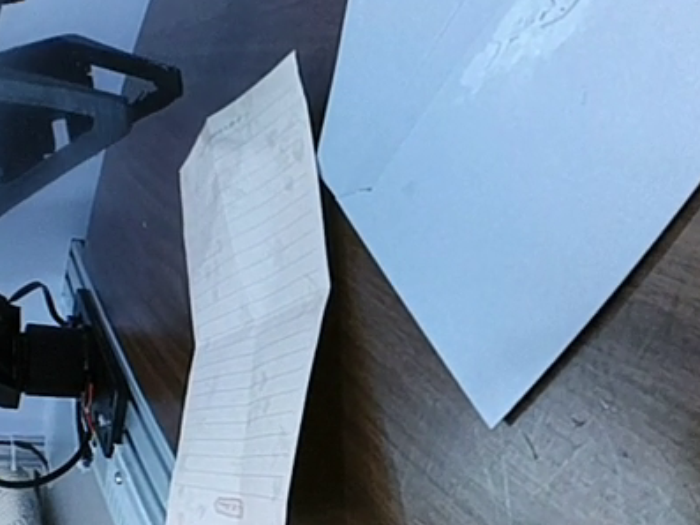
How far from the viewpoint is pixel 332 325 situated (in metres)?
0.226

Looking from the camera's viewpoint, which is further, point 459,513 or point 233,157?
point 233,157

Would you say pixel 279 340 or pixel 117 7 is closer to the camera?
pixel 279 340

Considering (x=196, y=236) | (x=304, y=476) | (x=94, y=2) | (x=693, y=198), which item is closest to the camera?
(x=693, y=198)

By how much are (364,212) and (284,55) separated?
4.71 inches

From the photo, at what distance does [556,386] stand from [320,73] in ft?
0.574

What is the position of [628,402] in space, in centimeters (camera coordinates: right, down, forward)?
(6.6, 3.4, 12.9)

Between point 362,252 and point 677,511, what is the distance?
5.45 inches

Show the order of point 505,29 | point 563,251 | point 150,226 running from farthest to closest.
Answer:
point 150,226 > point 505,29 > point 563,251

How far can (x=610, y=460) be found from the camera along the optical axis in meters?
0.130

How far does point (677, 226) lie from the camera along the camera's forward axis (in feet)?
0.407

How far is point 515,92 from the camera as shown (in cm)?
16.4

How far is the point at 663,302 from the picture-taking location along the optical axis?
0.125 m

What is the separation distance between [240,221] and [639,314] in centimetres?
19.7

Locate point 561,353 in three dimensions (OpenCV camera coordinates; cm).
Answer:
(5.4, 2.3, 14.5)

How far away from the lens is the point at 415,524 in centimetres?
17.9

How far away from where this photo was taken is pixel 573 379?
0.466ft

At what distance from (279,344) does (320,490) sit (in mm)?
61

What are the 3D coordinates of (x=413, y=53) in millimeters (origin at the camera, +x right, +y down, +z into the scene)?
(22, -74, 202)

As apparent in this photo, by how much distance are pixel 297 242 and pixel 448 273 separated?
0.084 metres

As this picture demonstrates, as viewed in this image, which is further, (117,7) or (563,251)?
(117,7)

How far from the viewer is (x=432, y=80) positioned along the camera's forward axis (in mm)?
193

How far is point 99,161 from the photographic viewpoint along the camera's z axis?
620 mm
